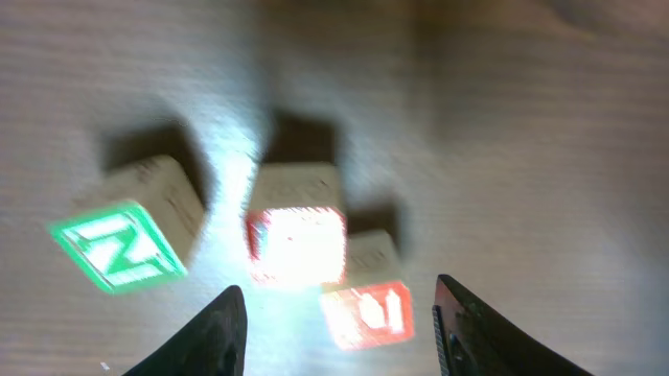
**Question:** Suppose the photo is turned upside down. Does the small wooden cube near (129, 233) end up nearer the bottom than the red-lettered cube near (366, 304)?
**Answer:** yes

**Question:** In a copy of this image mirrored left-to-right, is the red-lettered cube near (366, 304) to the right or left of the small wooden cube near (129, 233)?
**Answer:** left

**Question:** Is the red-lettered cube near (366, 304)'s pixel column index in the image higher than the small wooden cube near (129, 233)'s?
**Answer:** yes

